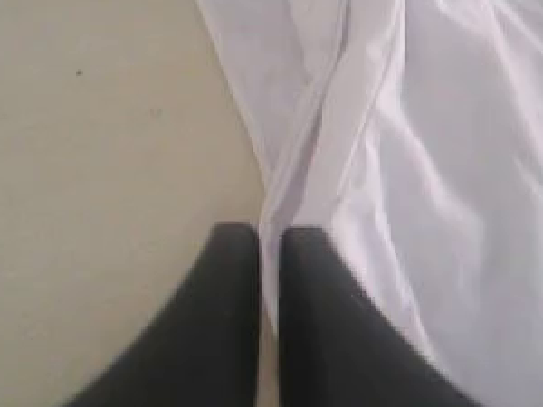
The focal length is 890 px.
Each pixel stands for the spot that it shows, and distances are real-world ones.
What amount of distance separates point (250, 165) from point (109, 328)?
66mm

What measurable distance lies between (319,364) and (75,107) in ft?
0.689

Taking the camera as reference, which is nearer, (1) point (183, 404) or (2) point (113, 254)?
(1) point (183, 404)

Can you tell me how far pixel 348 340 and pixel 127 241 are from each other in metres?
0.196

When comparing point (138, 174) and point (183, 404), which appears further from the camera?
point (138, 174)

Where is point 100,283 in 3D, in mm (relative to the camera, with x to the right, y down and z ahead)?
(-51, 23, 270)

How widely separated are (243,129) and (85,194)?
0.177ft

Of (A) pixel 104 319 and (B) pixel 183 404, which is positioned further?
(A) pixel 104 319

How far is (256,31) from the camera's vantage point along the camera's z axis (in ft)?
0.968

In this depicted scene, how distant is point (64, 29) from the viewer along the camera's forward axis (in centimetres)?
28.3

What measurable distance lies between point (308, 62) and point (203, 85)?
0.036 metres

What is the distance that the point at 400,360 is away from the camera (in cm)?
8.2

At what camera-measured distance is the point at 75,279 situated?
269 mm

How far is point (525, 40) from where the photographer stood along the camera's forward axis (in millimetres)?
309

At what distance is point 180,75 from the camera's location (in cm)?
28.8

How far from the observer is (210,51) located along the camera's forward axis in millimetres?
292

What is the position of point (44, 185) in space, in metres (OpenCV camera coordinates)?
(-0.069, -0.006, 0.272)

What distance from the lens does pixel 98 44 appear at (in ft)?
0.932

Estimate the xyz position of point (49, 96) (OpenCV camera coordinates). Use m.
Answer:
(-0.069, -0.033, 0.278)

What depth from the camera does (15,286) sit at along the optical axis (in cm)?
26.5
